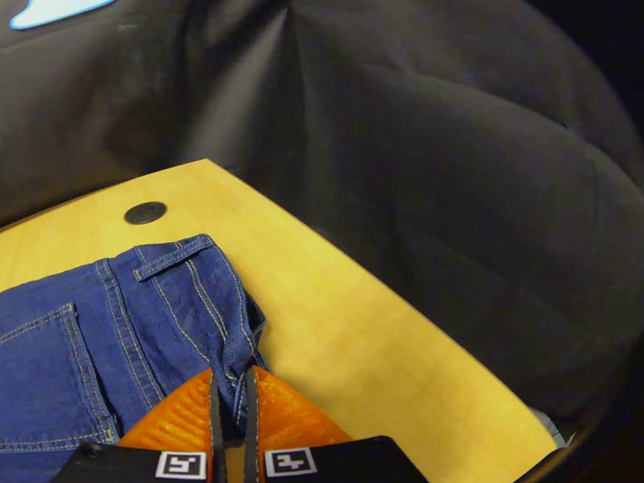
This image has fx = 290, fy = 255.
Can you see whether the surface at (200, 297) or the surface at (351, 114) is farther from the camera?
the surface at (351, 114)
How far is the surface at (122, 233) from me, looking through this camera?
269 millimeters
Hey, which is nearer the camera, the surface at (412, 340) or the surface at (439, 414)?
the surface at (439, 414)
What's the distance from my viewpoint to the surface at (327, 351)?
180 millimeters
